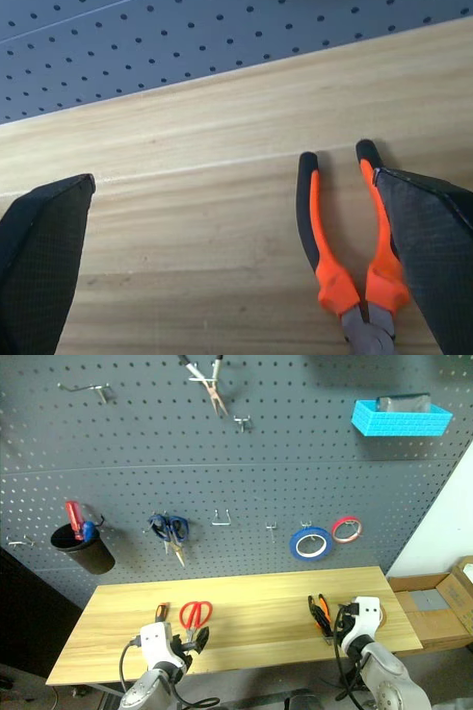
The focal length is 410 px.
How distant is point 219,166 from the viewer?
0.298m

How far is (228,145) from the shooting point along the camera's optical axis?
1.004 feet

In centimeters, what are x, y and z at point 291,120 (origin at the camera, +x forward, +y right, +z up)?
(30.0, 4.0, 4.2)

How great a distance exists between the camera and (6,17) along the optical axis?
327mm

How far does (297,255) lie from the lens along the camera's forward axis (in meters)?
0.246

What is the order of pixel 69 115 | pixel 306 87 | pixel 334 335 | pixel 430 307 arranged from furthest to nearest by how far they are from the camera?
pixel 69 115, pixel 306 87, pixel 334 335, pixel 430 307

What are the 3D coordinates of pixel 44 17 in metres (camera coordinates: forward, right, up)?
(0.327, -0.164, 0.137)

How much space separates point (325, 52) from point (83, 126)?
222 mm

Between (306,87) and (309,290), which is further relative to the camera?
(306,87)

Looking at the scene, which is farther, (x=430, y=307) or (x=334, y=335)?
(x=334, y=335)

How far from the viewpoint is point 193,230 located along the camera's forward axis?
276 millimetres

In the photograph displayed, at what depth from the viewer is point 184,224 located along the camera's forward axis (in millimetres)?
281

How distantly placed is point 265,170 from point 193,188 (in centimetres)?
5.4

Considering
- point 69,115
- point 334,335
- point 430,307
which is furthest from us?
point 69,115

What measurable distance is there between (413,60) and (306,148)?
0.326ft

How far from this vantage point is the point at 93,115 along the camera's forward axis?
0.369 meters

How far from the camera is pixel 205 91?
341 millimetres

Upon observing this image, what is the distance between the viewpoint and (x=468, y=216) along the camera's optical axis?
0.077 m

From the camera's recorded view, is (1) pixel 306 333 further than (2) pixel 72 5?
No

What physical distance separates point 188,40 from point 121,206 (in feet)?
0.498

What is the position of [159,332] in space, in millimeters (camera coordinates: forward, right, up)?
(246, -46, -92)

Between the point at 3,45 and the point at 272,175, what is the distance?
0.276 m

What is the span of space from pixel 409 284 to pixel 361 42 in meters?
0.259
